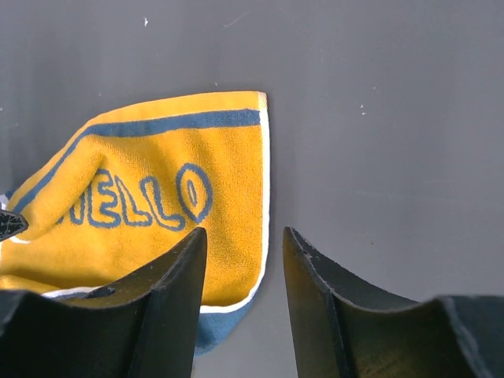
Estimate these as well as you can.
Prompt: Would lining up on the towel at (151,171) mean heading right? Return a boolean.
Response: False

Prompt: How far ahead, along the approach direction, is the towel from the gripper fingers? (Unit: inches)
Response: About 3.2 in

